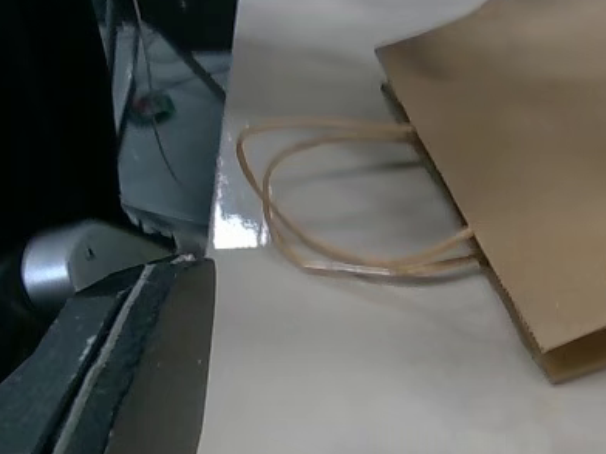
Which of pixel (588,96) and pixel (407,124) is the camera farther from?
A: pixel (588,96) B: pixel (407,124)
B
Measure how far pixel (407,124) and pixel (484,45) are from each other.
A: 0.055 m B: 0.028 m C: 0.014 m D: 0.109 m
A
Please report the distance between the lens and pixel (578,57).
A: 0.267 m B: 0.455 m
A
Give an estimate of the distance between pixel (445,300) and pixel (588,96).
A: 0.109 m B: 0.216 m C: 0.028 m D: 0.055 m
A
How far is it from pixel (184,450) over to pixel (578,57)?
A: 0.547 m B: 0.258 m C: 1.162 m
B
